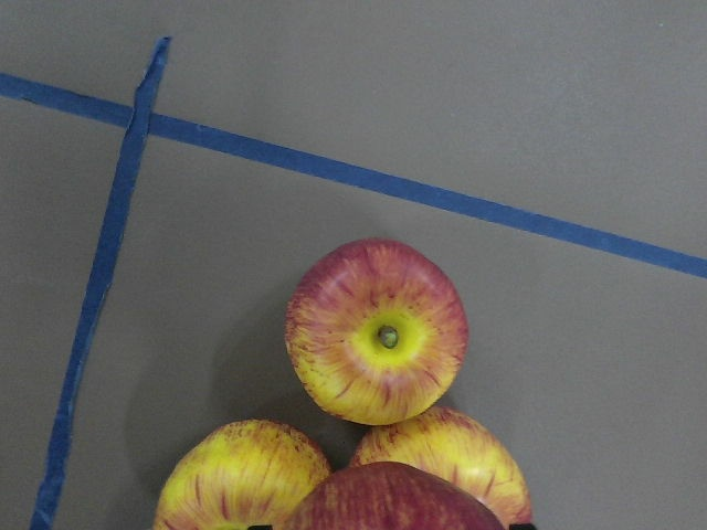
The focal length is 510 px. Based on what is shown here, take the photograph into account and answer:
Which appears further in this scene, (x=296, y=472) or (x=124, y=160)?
(x=124, y=160)

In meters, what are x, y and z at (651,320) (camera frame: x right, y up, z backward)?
(0.151, -0.027, -0.260)

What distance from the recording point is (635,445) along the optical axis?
26.0cm

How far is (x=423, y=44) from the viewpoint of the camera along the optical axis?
0.24 metres

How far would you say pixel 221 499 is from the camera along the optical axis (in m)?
0.18

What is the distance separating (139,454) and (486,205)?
0.645 feet

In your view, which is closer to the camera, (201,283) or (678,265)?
(201,283)

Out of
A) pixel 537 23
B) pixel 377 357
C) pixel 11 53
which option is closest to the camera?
pixel 377 357

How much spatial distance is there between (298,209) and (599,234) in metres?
0.15

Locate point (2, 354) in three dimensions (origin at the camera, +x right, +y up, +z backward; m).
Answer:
(-0.152, -0.038, -0.222)

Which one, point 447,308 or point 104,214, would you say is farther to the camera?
point 104,214

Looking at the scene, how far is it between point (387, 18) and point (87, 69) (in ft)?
0.45

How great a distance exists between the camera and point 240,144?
0.23 meters

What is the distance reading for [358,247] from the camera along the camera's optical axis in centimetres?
18.9

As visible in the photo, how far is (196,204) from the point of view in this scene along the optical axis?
0.23 meters

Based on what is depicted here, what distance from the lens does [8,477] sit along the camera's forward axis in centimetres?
22.2

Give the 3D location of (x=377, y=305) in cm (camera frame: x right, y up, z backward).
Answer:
(0.9, -1.4, -18.5)

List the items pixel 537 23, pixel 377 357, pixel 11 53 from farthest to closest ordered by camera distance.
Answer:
pixel 537 23 > pixel 11 53 > pixel 377 357

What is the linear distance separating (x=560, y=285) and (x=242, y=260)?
0.15m

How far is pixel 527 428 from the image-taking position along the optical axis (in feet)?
0.83

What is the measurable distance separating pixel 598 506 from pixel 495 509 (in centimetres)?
10.6

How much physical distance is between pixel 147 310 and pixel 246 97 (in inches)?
4.17

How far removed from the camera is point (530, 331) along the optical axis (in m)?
0.25
